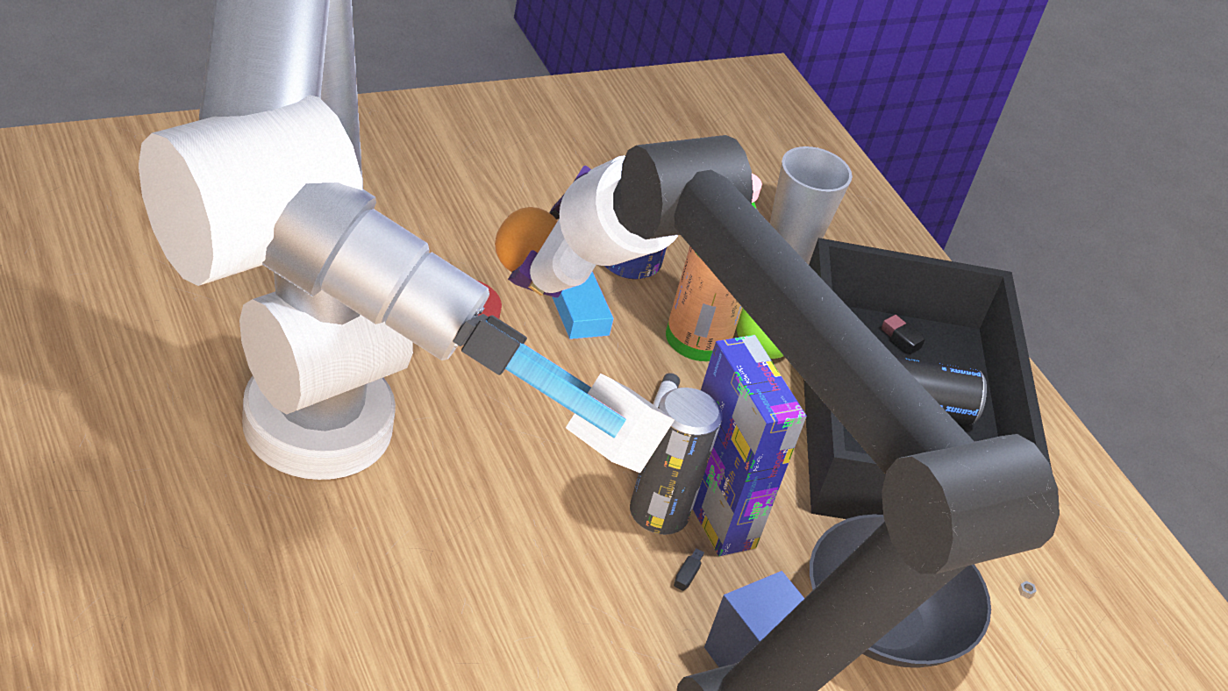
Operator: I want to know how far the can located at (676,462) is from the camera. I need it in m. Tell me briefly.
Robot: Maybe 1.4 meters.
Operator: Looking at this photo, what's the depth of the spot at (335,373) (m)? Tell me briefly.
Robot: About 1.3 meters from the camera.
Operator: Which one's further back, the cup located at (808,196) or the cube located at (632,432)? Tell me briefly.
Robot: Looks like the cup.
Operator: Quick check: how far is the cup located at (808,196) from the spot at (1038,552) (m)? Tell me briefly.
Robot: Approximately 0.4 meters.
